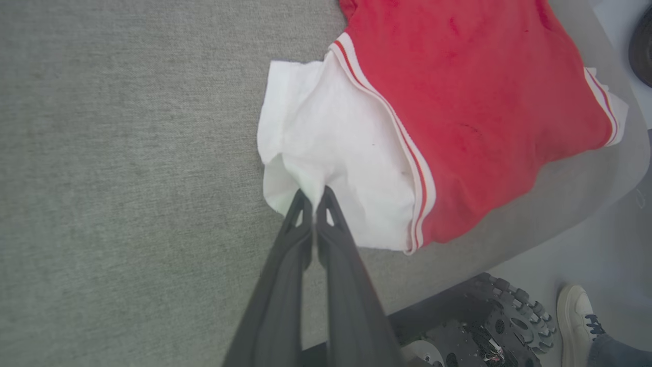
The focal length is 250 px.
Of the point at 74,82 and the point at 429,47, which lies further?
the point at 429,47

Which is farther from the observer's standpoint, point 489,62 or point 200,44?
point 489,62

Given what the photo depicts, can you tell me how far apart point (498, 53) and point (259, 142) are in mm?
241

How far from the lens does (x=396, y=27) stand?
193 mm

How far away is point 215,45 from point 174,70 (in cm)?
2.9

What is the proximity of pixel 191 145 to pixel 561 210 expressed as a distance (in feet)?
1.22

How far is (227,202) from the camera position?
142 millimetres

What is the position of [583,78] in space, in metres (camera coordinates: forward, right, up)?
(0.277, 0.300, 0.111)

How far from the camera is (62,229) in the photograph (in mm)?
114

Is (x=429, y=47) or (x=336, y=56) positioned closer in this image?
(x=336, y=56)

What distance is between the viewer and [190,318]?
132 millimetres

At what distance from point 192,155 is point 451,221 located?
171 millimetres

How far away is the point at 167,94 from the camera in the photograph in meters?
0.14

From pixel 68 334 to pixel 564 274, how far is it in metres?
1.15

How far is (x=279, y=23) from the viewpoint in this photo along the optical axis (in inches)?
6.68

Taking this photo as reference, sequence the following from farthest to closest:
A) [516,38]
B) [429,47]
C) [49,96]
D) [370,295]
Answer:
[516,38] → [429,47] → [49,96] → [370,295]

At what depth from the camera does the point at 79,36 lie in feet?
0.42

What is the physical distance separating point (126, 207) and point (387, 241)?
0.15 m

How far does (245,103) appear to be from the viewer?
152 mm

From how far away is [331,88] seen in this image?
165 mm

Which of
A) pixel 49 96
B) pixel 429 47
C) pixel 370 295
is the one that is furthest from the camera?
pixel 429 47

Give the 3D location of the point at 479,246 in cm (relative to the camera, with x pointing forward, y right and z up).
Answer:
(22.5, 13.9, -6.6)

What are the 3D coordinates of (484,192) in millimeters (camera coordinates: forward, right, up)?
(173, 110, -13)
